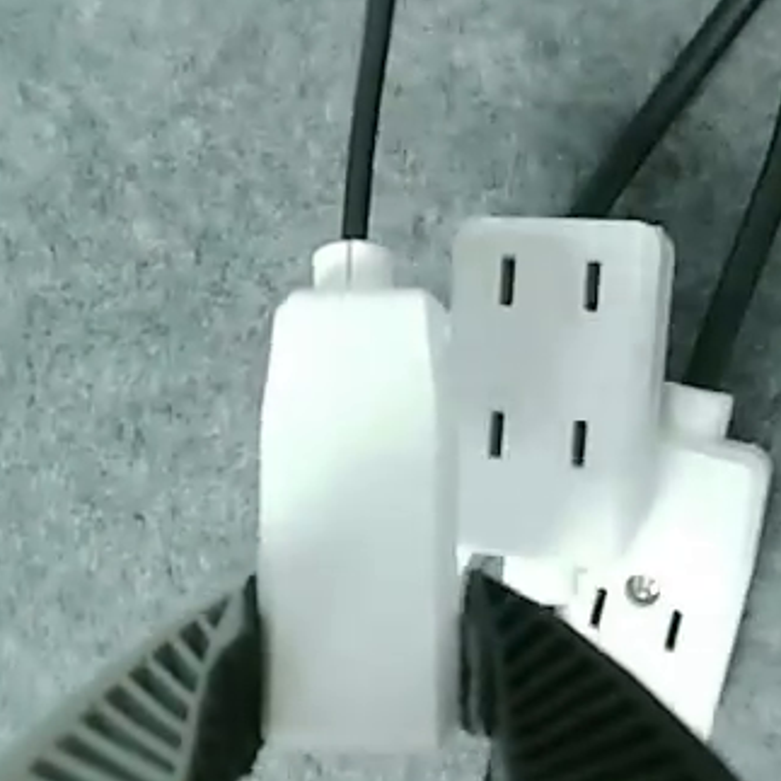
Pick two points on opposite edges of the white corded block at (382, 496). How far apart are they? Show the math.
Actual span ≈ 2.2 cm
Endpoints: (259, 496), (453, 496)
Span in the image = 453 - 259 = 194 px
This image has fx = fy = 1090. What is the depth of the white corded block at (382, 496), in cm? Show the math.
Distance = focal length * actual span / span in the image = 1090 * 2.2 / 194 = 12.4 cm
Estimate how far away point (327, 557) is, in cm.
12.5
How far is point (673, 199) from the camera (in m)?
0.192
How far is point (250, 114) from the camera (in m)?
0.234
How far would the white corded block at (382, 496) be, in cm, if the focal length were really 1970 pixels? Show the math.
Distance = focal length * actual span / span in the image = 1970 * 2.2 / 194 = 22.3 cm
